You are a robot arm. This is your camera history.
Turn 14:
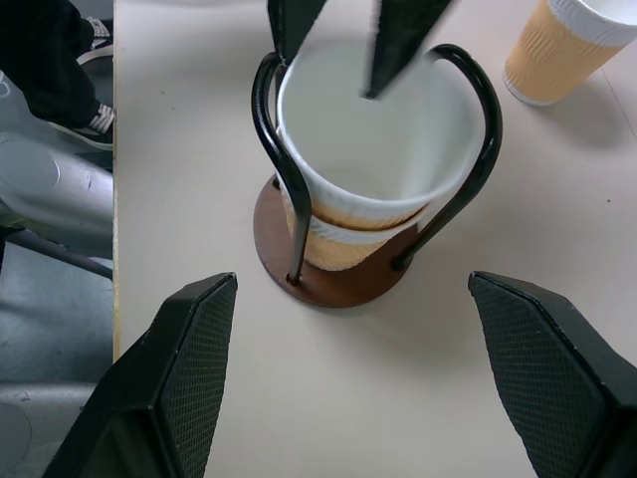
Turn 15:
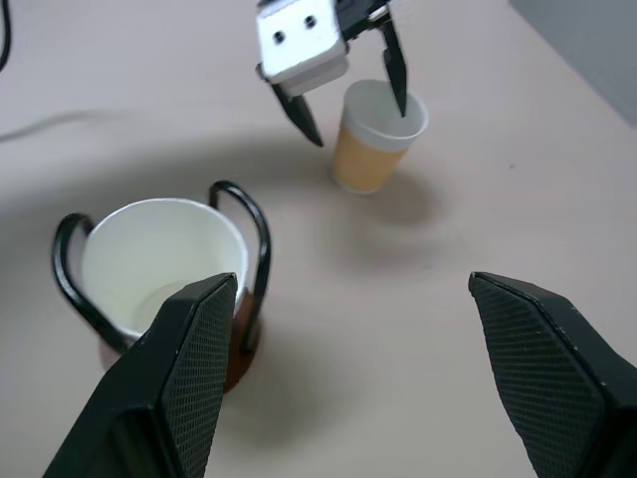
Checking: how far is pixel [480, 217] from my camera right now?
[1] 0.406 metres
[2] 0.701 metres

1

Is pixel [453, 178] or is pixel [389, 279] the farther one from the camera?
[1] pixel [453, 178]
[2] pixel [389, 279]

1

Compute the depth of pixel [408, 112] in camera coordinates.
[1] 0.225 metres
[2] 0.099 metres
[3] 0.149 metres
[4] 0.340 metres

4

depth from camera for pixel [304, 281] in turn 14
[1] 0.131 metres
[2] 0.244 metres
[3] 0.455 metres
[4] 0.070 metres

2

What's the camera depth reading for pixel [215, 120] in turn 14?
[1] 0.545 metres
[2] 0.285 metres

2

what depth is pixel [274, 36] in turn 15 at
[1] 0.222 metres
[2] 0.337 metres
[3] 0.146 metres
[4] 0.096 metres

1

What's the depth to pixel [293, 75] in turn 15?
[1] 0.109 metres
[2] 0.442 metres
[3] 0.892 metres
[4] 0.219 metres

4

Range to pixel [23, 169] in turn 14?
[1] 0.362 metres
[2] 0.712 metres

1

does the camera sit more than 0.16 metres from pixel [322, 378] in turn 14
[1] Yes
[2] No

1

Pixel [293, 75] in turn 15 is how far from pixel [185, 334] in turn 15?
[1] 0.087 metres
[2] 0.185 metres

2

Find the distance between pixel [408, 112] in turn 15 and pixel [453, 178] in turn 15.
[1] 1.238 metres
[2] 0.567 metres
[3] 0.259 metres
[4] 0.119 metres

4

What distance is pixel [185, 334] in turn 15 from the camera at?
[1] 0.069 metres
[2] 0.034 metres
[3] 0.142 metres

1

